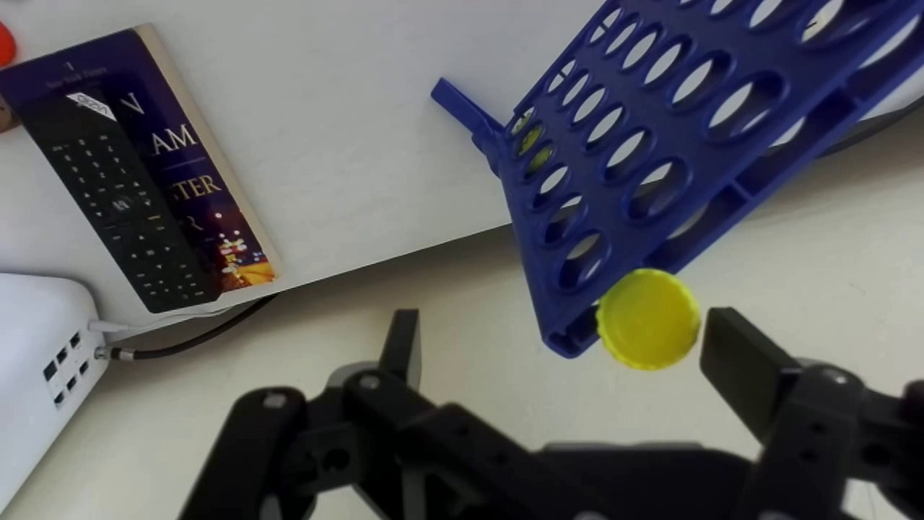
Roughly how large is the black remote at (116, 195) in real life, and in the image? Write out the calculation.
True size ~ 15.5 cm
Edges: (54, 97), (187, 305)
Size in pixels = sqrt((187 - 54)**2 + (305 - 97)**2) = 247 px
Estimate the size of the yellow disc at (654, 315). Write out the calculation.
True size ~ 3.1 cm
Edges: (614, 356), (684, 286)
Size in pixels = sqrt((684 - 614)**2 + (356 - 286)**2) = 99 px
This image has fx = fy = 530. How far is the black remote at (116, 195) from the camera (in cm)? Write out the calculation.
Distance = focal length * true size / size in pixels = 530 * 15.5 / 247 = 33.3 cm
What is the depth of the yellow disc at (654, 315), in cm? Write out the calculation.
Distance = focal length * true size / size in pixels = 530 * 3.1 / 99 = 16.6 cm
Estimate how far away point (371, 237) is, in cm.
43.2
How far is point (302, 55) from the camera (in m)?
0.355
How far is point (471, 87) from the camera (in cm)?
37.3
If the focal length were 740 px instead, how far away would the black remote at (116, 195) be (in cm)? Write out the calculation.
Distance = focal length * true size / size in pixels = 740 * 15.5 / 247 = 46.4 cm
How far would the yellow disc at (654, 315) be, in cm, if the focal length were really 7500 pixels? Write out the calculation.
Distance = focal length * true size / size in pixels = 7500 * 3.1 / 99 = 234.8 cm
